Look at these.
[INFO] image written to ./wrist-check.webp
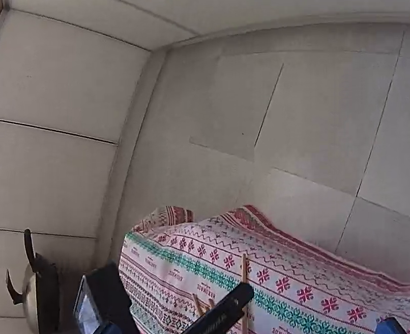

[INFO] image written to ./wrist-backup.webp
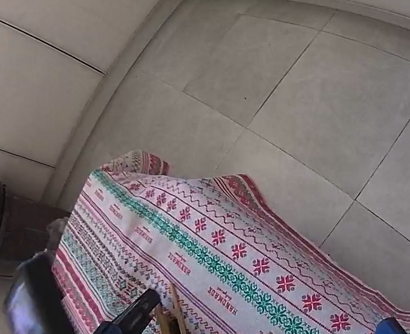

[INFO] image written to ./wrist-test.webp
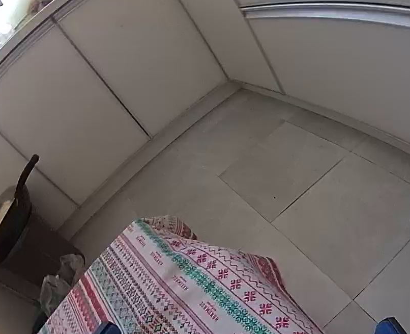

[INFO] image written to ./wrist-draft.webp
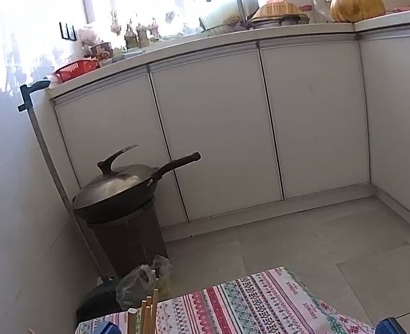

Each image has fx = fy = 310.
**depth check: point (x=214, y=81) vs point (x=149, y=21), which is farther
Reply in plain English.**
Point (x=149, y=21) is further.

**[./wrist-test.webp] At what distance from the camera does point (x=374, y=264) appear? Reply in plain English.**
I'd say 21.0 inches.

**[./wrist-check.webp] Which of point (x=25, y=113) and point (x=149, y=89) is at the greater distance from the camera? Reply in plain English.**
I'd go with point (x=149, y=89).

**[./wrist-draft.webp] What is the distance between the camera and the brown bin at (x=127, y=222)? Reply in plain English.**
Around 38.2 inches.

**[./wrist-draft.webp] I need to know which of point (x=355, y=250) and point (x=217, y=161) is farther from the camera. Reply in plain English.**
Point (x=217, y=161), by depth.

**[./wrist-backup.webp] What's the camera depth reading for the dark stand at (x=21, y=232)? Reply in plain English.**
The camera is 35.0 inches from the dark stand at (x=21, y=232).

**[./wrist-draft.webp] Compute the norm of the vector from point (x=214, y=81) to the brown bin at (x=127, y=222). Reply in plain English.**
Around 22.6 inches.

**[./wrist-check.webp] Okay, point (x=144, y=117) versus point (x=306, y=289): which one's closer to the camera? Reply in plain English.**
It looks like point (x=306, y=289) is nearer.

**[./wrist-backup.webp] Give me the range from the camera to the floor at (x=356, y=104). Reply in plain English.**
21.0 inches, roughly.

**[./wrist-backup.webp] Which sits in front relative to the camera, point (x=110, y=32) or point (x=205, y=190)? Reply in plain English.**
I'd say point (x=205, y=190).

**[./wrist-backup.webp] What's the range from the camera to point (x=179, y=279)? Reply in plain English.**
Estimated at 12.5 inches.

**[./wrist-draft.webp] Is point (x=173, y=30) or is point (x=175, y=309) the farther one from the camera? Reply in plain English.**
Point (x=173, y=30) is deeper.

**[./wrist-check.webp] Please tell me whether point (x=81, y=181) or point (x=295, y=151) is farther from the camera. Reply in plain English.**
Point (x=81, y=181), it's more distant.

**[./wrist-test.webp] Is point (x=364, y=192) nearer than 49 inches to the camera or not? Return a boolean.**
true

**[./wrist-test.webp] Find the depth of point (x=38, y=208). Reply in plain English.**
45.0 inches or so.

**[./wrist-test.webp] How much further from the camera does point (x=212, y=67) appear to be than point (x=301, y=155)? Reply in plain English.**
Approximately 15.0 inches.

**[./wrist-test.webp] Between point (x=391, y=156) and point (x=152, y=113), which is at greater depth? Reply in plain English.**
I think point (x=152, y=113).

